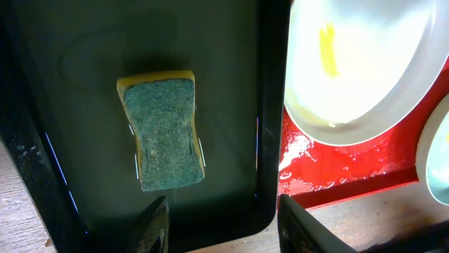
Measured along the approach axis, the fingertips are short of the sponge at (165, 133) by 0.084 m.
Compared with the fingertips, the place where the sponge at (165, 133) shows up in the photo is higher.
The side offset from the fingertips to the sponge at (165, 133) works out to 0.045 m left.
